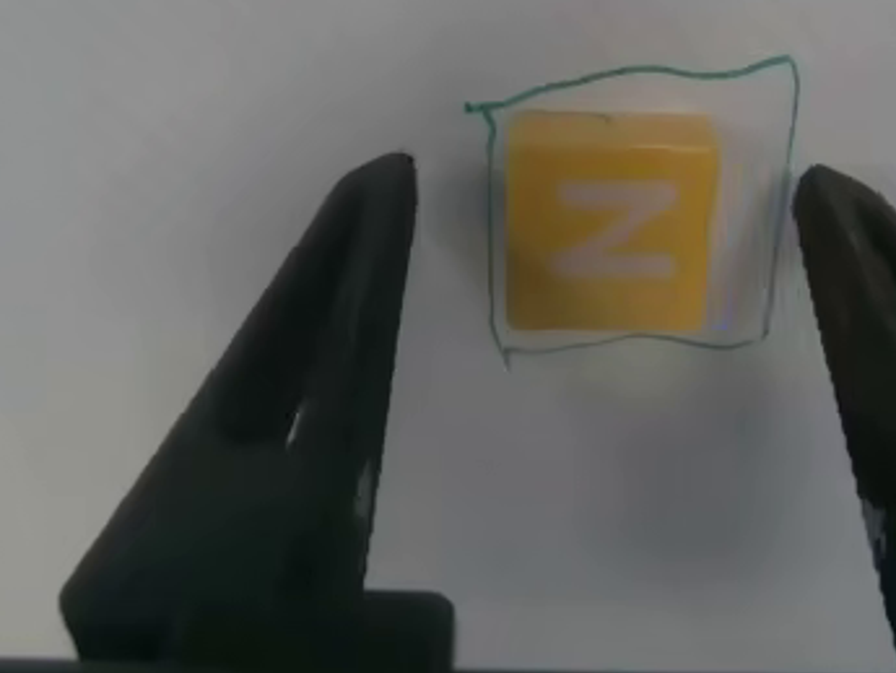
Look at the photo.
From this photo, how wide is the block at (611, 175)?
3.0 centimetres.
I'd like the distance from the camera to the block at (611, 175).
12.3 centimetres.
